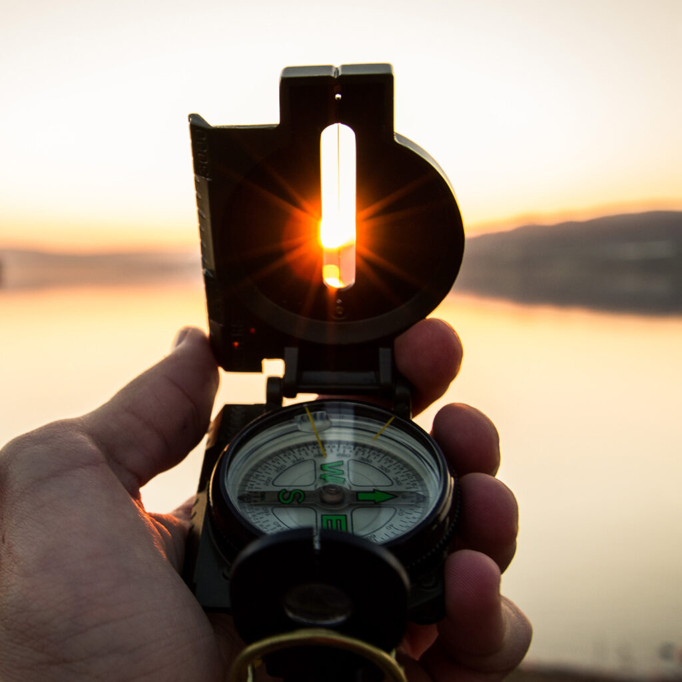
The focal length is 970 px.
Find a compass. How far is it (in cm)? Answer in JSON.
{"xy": [336, 479], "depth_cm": 20.2}
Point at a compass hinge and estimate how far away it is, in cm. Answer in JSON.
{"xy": [342, 380], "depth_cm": 22.2}
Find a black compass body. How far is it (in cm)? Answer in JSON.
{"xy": [332, 455], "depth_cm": 20.8}
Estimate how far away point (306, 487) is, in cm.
20.1
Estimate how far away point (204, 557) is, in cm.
19.0
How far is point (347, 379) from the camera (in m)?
0.22
